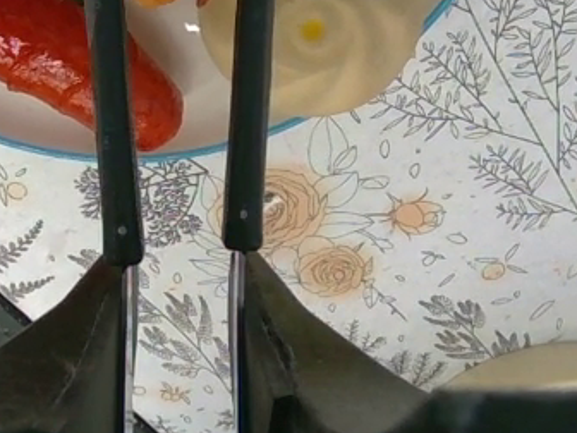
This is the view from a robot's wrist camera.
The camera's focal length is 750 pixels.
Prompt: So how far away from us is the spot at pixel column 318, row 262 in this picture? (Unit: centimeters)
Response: 29.4

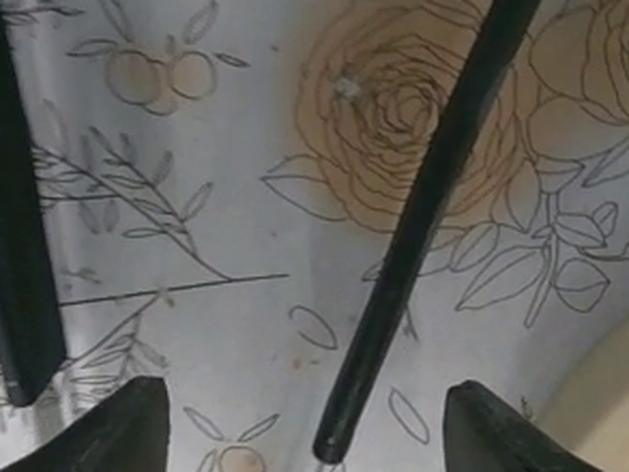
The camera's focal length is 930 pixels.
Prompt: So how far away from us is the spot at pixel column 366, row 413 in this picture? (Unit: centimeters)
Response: 17.3

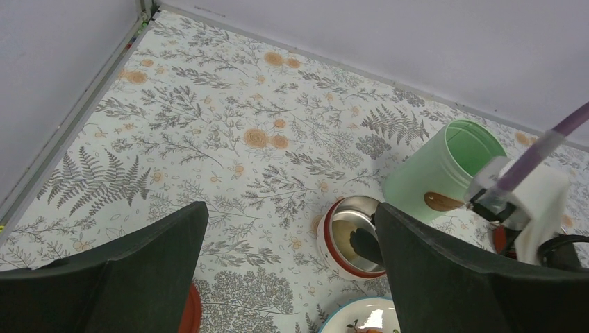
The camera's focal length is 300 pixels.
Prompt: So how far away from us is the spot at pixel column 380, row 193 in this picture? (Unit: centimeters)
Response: 51.2

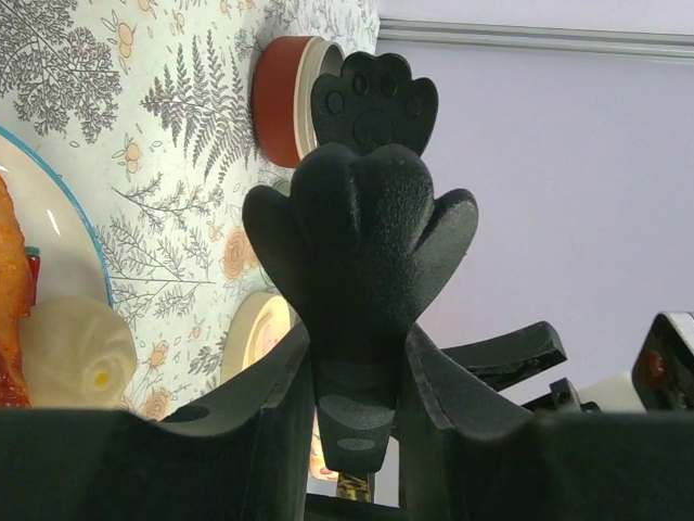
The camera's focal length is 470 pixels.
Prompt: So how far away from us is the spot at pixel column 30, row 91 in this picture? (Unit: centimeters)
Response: 19.9

